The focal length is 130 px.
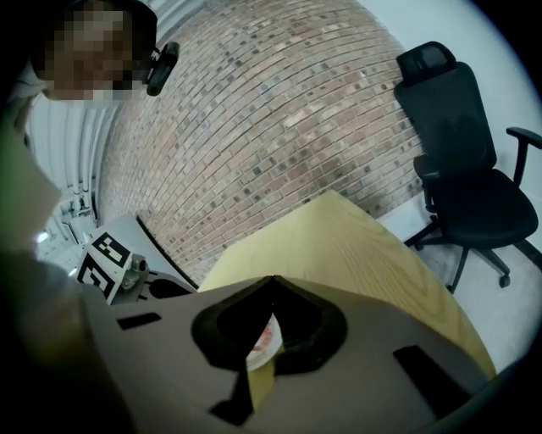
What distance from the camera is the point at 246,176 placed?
0.713m

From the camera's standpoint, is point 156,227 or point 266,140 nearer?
point 266,140

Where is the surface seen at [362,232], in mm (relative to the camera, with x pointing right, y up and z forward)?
(170, -36, 211)

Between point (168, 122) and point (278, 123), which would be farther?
point (168, 122)

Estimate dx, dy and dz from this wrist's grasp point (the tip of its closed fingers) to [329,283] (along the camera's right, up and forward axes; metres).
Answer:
(0.095, -0.053, 0.063)

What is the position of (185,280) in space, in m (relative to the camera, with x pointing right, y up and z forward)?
(-1.003, -0.788, 1.218)

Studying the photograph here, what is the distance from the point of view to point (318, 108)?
1.688 feet

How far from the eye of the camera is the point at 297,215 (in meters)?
0.482

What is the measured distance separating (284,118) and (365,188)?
1.918 feet

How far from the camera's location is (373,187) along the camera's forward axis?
0.617 metres

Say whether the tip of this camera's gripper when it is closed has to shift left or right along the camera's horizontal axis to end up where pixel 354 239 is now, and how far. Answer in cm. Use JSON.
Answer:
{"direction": "right", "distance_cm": 16.0}

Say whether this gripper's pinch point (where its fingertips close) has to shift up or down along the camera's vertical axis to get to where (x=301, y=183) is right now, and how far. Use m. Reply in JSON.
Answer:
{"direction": "up", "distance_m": 0.218}

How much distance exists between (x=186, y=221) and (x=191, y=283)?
3.087ft

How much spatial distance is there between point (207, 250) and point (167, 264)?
647 millimetres

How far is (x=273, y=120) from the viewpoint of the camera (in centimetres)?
57.2

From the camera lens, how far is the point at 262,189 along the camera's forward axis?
729 millimetres

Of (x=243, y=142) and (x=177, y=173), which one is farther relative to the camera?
(x=177, y=173)

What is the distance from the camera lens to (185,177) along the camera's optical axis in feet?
2.526

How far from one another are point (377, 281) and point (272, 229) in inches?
16.54

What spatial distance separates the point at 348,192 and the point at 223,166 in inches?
29.31

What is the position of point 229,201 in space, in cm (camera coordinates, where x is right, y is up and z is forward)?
(-27.5, 7.7, 79.0)

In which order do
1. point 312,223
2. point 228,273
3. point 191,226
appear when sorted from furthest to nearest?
point 191,226, point 228,273, point 312,223

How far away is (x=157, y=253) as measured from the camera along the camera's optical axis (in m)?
1.059

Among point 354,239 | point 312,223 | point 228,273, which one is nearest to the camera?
point 354,239

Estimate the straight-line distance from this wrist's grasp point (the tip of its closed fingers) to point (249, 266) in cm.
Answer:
28.8

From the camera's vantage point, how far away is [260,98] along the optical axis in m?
0.531

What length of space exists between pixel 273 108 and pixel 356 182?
1.965 ft
